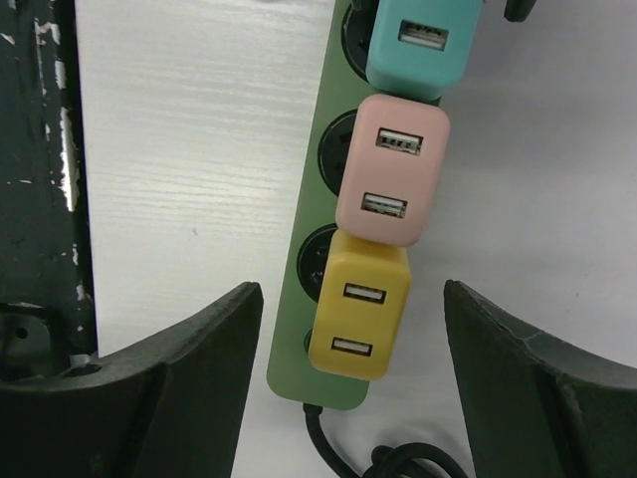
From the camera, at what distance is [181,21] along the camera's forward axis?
0.19 m

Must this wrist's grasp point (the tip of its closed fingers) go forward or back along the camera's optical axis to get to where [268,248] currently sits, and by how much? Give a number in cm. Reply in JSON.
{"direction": "forward", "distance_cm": 5.9}

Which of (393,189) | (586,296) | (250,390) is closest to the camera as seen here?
(393,189)

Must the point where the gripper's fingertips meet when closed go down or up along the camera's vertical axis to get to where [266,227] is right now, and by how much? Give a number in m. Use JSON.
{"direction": "up", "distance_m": 0.023}

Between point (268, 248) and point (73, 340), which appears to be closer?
point (268, 248)

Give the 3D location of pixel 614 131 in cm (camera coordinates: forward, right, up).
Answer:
(17.5, 12.8, 4.7)

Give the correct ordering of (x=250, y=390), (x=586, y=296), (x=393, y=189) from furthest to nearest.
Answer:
(x=250, y=390), (x=586, y=296), (x=393, y=189)

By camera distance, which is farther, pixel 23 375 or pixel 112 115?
pixel 23 375

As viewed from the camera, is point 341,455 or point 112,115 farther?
point 341,455

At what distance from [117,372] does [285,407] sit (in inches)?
6.60

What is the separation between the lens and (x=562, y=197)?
0.605 ft

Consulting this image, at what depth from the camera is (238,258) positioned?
0.693 ft

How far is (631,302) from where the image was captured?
19.2 centimetres

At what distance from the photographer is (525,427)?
74mm

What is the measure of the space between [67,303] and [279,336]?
4.62 inches

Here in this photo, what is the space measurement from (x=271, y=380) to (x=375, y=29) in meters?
0.15

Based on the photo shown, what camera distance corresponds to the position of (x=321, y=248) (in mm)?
172

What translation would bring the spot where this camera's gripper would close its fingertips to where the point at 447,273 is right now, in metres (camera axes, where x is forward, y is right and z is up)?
(0.051, 0.050, 0.001)

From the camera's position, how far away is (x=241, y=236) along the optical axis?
20.8 centimetres

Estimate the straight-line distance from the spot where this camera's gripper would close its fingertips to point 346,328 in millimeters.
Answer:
21

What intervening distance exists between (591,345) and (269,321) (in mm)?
159

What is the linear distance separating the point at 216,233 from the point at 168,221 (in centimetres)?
2.3

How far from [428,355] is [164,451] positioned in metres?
0.16

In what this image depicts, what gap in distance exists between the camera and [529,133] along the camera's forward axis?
0.591ft

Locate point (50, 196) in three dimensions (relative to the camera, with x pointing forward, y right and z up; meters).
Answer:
(0.214, -0.126, 0.020)

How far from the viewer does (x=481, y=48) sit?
0.17 metres

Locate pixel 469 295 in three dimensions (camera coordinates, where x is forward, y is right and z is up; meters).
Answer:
(0.121, 0.044, -0.016)
